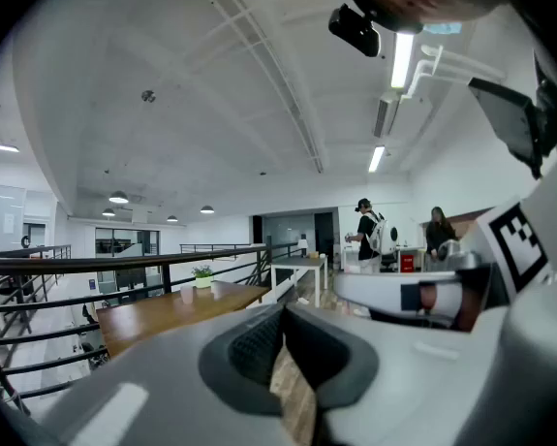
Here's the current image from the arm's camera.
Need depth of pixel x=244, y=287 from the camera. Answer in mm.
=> 1072 mm.
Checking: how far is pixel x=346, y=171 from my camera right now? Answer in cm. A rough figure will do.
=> 455 cm.
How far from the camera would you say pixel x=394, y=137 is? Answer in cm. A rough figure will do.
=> 254 cm.
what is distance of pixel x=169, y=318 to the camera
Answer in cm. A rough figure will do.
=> 52 cm.
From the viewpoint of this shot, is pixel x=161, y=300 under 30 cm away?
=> No.
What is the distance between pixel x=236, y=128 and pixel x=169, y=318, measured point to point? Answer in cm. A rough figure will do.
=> 331 cm.
